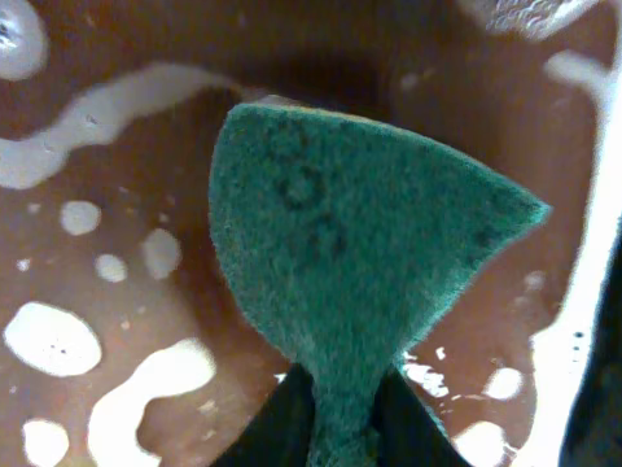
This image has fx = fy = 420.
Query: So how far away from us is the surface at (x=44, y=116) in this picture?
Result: 9 centimetres.
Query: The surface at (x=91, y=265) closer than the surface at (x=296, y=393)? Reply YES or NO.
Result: NO.
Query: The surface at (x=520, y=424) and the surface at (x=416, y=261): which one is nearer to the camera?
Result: The surface at (x=416, y=261).
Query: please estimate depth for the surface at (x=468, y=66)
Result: 9 centimetres.
